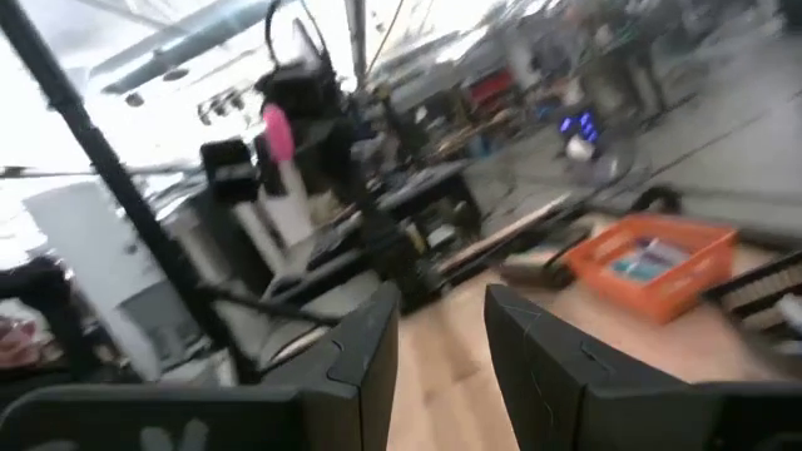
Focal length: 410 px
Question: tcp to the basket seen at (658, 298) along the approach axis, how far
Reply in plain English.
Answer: The approach depth from the fingertips to the basket seen at (658, 298) is about 244 mm.

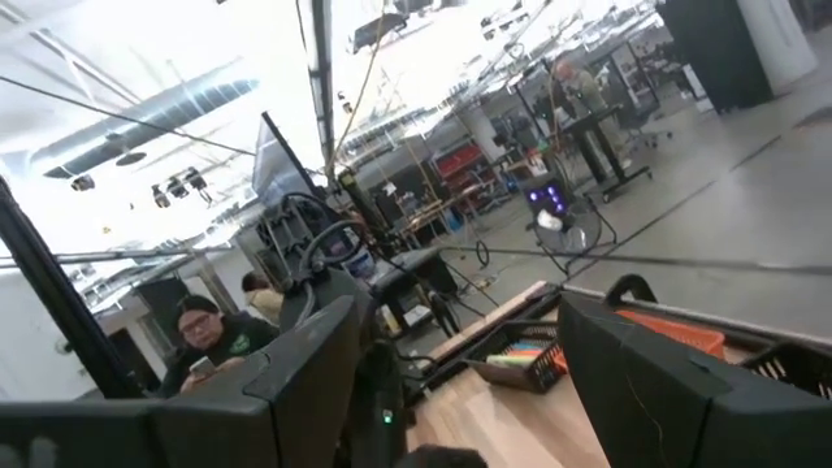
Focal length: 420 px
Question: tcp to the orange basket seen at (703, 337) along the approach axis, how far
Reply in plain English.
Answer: The approach depth from the fingertips to the orange basket seen at (703, 337) is about 256 mm.

